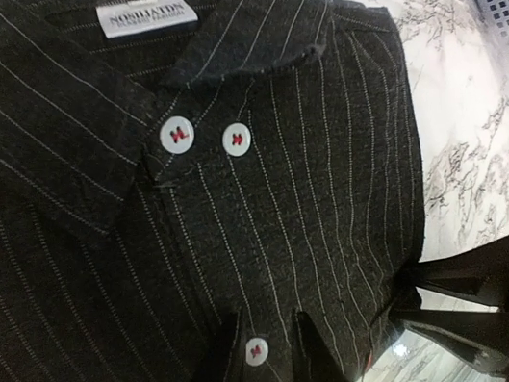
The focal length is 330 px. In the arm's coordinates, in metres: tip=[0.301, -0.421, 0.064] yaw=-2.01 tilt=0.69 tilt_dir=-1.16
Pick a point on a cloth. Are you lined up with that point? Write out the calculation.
Cloth: at (109, 251)
Going straight down, the gripper lands at: (244, 307)
Gap right in the picture: about -0.045 m
Gap up in the picture: about 0.024 m
Picture right, in the arm's axes = (cos(yaw), sin(yaw)) = (cos(-2.01), sin(-2.01)) = (-0.425, -0.905)
Picture up, in the arm's axes = (-sin(yaw), cos(yaw)) = (0.905, -0.425)
Move = gap right * picture right + gap up * picture up = -0.045 * (-0.425, -0.905) + 0.024 * (0.905, -0.425) = (0.041, 0.031) m
Target = tip + move = (0.301, -0.421) + (0.041, 0.031) = (0.342, -0.390) m
Length of the move = sqrt(0.041^2 + 0.031^2) = 0.051 m
Lined up (within 0.02 m)? 0.051 >= 0.02, so no
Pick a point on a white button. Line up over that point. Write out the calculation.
White button: at (177, 131)
Going straight down, the gripper lands at: (244, 307)
Gap right in the picture: about -0.023 m
Gap up in the picture: about 0.063 m
Picture right, in the arm's axes = (cos(yaw), sin(yaw)) = (cos(-2.01), sin(-2.01)) = (-0.425, -0.905)
Picture up, in the arm's axes = (-sin(yaw), cos(yaw)) = (0.905, -0.425)
Move = gap right * picture right + gap up * picture up = -0.023 * (-0.425, -0.905) + 0.063 * (0.905, -0.425) = (0.067, -0.006) m
Target = tip + move = (0.301, -0.421) + (0.067, -0.006) = (0.368, -0.427) m
Length of the move = sqrt(0.067^2 + (-0.006)^2) = 0.067 m
Already lined up (within 0.02 m)? 0.067 >= 0.02, so no
